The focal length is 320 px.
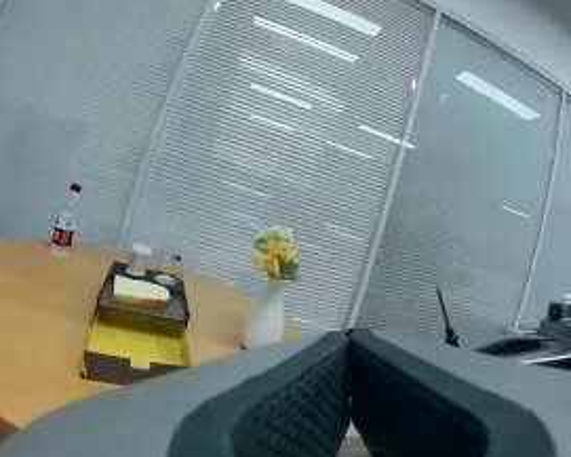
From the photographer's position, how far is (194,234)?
1.399m

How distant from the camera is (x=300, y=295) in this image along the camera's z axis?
148.5cm

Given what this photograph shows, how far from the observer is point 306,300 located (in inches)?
58.73

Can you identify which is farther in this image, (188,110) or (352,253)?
(352,253)

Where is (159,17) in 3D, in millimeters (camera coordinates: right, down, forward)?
(-621, -939, 1245)

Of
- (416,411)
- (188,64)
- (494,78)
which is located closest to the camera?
(416,411)

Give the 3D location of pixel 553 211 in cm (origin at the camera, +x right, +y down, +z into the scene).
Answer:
(168.7, -4.1, 160.6)

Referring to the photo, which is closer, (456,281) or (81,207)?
(81,207)

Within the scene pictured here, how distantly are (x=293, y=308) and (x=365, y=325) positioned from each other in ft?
1.225

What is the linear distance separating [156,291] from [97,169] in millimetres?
837

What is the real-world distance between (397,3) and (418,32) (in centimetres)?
20.0

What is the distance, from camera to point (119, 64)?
1261mm

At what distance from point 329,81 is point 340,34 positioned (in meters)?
0.254

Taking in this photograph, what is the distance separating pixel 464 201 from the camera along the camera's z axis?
4.981 feet

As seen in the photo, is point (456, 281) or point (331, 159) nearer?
point (331, 159)

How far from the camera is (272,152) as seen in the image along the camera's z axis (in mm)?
1380

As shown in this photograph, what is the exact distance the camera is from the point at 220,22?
49.98 inches

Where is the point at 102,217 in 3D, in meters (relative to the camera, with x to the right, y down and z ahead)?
(-0.807, -0.025, 1.349)

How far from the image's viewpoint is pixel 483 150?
58.81 inches

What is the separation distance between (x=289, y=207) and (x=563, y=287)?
76.65 inches

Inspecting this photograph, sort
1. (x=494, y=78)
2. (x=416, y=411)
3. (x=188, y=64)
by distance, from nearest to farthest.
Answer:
(x=416, y=411) → (x=188, y=64) → (x=494, y=78)

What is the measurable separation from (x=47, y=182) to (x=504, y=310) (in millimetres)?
2494

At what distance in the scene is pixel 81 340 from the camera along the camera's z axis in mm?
608
